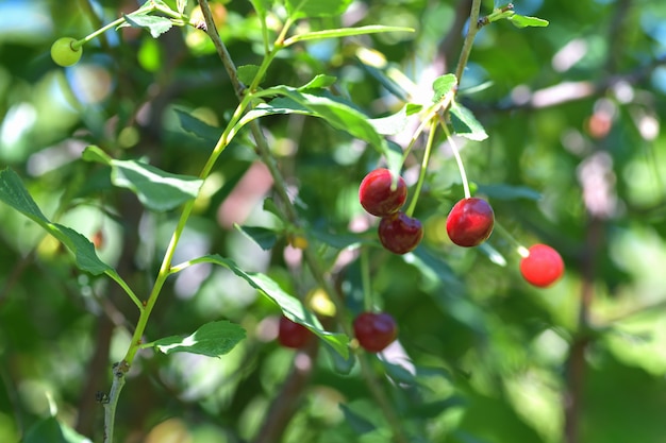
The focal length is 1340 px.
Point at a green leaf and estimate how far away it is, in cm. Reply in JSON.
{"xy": [284, 303], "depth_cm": 45.8}
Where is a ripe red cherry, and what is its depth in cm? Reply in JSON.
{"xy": [470, 222], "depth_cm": 46.0}
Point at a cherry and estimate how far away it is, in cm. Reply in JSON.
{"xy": [382, 192], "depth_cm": 45.3}
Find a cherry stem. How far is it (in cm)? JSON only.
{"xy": [422, 167], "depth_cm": 47.1}
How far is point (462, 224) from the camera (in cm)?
46.0
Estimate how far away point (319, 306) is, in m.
0.599
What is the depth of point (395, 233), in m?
0.482
